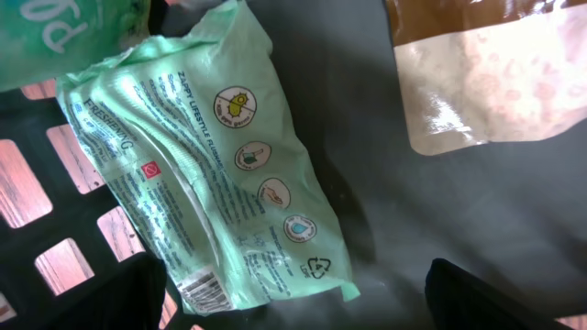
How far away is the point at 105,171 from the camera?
0.102 meters

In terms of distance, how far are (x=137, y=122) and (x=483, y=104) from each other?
0.114 m

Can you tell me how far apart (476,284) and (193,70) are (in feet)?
0.300

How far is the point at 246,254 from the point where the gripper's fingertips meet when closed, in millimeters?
28

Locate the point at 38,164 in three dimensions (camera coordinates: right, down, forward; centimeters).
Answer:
(-8.2, 0.0, 9.4)

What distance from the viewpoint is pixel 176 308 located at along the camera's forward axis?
5.15 inches

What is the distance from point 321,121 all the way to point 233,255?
0.207 ft

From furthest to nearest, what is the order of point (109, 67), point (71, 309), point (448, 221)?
point (448, 221) > point (109, 67) > point (71, 309)

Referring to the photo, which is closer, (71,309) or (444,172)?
(71,309)

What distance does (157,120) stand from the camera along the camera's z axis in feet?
0.296

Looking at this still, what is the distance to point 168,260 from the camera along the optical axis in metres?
0.114

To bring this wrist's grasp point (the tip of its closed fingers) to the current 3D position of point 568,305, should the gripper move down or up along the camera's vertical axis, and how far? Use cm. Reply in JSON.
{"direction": "down", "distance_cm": 2.3}

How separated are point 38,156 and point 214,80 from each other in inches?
2.55

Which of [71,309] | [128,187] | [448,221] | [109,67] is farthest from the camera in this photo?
[448,221]

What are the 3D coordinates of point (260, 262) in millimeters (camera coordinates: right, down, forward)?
(-13, 38, 117)

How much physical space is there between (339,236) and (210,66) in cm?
8.0

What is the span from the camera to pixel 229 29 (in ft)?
0.261

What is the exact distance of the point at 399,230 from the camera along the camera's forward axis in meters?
0.129

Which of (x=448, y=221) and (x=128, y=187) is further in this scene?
(x=448, y=221)

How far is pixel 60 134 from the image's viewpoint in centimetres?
10.2

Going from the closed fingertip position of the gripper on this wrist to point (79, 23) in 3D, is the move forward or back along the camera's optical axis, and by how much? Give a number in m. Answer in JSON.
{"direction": "back", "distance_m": 0.021}

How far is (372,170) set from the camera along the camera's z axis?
12.2cm

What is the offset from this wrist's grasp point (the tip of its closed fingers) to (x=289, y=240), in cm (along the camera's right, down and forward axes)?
(-0.1, -0.5, 1.9)

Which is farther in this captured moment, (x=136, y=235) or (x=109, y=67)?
(x=136, y=235)

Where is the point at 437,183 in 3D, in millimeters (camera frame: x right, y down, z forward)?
(58, 7, 121)

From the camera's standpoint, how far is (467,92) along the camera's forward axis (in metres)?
0.101
